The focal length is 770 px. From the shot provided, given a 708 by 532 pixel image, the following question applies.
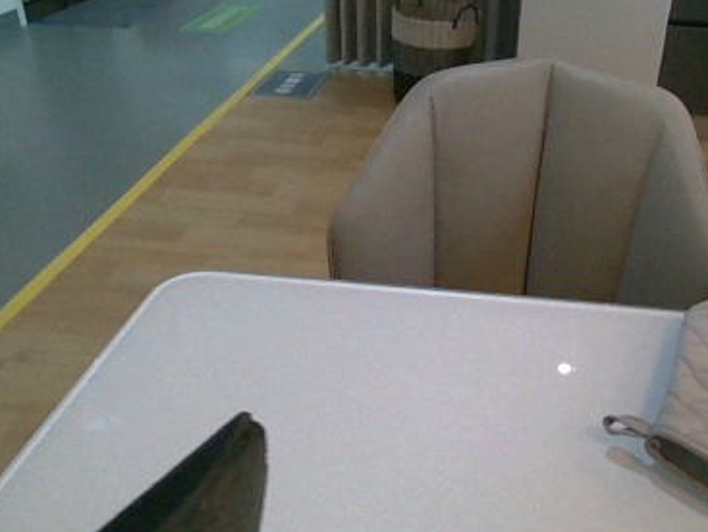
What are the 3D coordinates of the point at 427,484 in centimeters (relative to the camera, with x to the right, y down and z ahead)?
(5.4, 16.1, 56.1)

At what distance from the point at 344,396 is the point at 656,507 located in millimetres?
268

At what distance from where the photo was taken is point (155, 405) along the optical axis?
0.660 m

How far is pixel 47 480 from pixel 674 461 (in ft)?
1.512

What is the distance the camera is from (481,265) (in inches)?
36.61

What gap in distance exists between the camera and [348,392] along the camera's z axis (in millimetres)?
661

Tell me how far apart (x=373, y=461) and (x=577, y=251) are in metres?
0.431

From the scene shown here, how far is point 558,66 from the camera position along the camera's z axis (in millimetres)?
874

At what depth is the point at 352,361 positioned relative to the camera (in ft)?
2.298

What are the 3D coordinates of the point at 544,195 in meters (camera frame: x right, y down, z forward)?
(0.225, -0.083, 0.891)

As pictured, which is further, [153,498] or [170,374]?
[170,374]

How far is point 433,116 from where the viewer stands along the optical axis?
0.885 m

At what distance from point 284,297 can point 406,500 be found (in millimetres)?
310

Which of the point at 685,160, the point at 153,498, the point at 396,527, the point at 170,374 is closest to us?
the point at 153,498

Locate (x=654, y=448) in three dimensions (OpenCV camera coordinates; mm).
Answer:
(224, 136, 548)

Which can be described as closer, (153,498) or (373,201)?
(153,498)

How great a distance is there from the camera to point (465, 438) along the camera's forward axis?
601mm

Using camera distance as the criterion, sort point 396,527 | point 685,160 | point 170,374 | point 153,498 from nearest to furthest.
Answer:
point 153,498 → point 396,527 → point 170,374 → point 685,160

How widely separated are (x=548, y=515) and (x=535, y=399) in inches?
5.02

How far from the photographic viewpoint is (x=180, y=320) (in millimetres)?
771

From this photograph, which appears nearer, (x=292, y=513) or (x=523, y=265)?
(x=292, y=513)

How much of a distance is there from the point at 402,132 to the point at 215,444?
816mm

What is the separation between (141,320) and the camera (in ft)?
2.536
